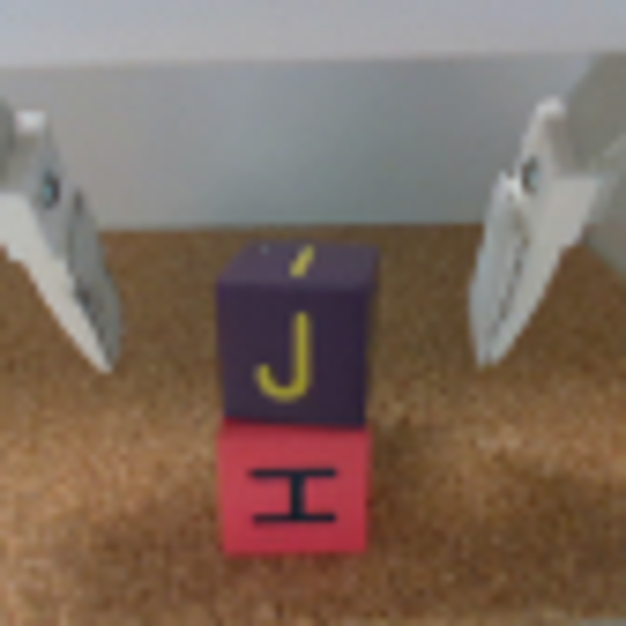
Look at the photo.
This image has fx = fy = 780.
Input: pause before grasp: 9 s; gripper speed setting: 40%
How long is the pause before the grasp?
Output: The pause before the grasp is 9 s.
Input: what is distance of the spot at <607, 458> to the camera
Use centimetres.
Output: 23.2
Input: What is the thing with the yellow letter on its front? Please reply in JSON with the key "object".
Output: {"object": "toy letter block"}
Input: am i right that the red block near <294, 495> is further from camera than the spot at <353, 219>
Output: No
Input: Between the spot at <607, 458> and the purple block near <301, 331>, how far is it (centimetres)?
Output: 11.4
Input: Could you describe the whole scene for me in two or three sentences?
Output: A dark purple block with a yellow J sits on top of a red block with a dark letter, both on a speckled brown, cork-like surface. Two pale gripper fingers reach in from the left and right without touching the blocks. Behind them is a plain greyish-white background.
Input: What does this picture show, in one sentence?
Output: Two lettered blocks, a dark purple one on top of a red one, are stacked on a speckled brown surface between two pale gripper fingers.
